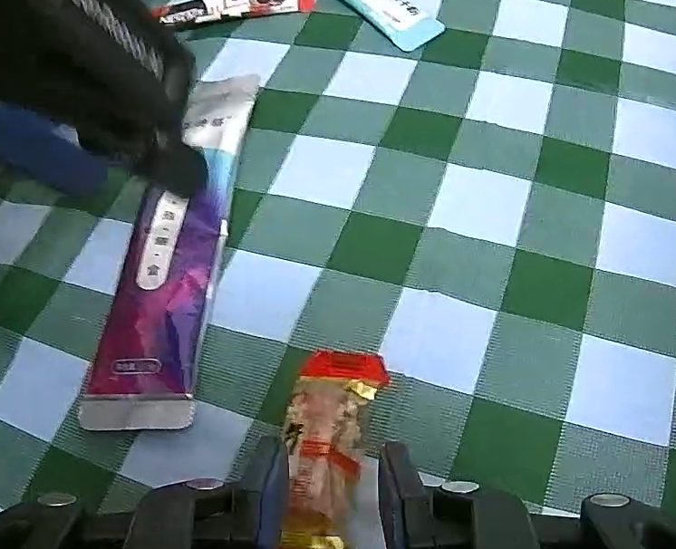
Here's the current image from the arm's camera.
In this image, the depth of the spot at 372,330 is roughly 212 mm.
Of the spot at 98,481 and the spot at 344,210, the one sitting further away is the spot at 344,210.
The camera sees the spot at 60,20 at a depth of 91 mm.
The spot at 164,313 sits 216 mm from the camera.
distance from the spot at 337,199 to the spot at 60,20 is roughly 162 mm
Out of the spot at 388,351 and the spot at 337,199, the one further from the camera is the spot at 337,199.
